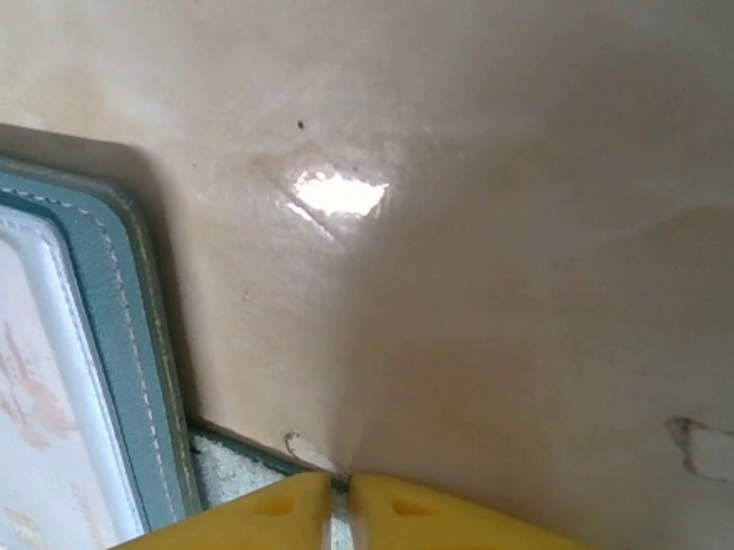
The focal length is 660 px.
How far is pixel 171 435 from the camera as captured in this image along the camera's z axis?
91 millimetres

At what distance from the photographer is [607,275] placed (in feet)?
0.196

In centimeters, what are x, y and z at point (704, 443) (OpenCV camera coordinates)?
(3.3, 1.6, 6.5)

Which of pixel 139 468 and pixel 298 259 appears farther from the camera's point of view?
pixel 139 468

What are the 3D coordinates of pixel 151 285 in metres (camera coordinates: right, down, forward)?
(-0.027, 0.001, 0.082)

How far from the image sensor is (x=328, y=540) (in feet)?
0.290

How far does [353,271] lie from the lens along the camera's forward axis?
72 millimetres

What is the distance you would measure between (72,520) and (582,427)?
0.302 ft

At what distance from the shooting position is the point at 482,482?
0.082m

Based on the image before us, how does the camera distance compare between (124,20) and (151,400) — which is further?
(151,400)

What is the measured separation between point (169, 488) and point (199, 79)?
6.2 centimetres

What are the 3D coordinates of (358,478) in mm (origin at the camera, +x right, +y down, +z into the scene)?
(-1, 27, 87)

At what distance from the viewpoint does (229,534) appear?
0.072m

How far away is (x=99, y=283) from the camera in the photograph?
7.8cm

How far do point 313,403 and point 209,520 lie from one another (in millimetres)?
20

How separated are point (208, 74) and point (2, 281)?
41 mm

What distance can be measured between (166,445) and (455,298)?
0.161 feet

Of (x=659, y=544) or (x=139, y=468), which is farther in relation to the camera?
(x=139, y=468)

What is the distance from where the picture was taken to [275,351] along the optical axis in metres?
0.085

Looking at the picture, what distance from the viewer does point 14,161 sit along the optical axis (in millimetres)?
85

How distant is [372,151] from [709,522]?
0.052m
